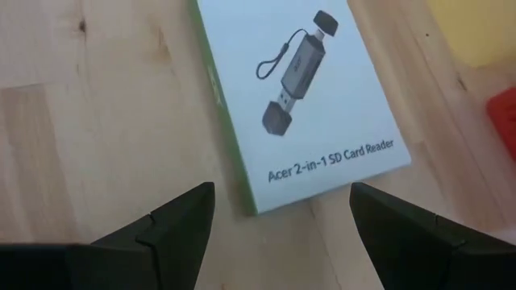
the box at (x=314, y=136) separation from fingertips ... 3 centimeters
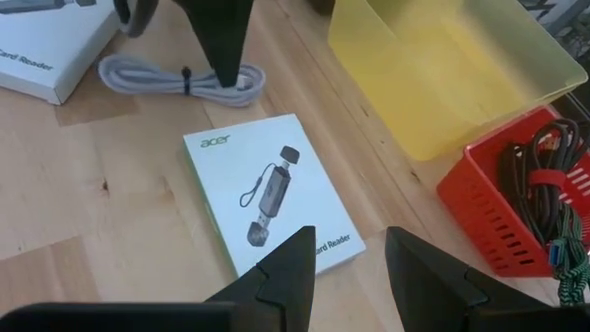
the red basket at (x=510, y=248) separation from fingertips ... 19 centimeters
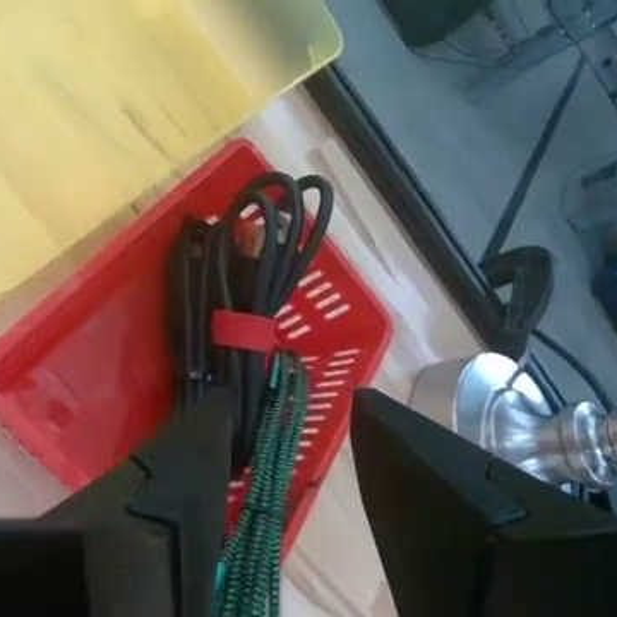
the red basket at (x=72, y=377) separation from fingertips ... 13 centimeters
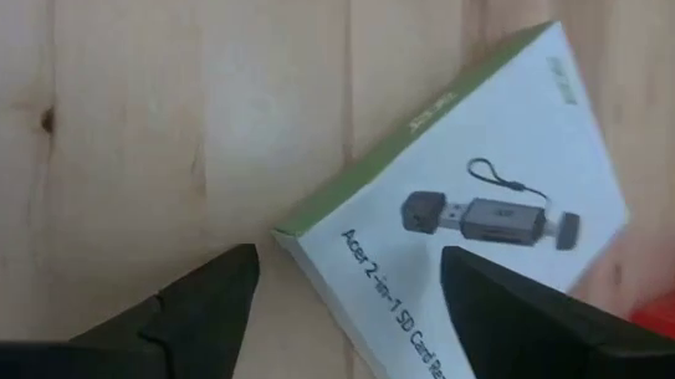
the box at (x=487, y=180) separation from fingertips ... 4 centimeters
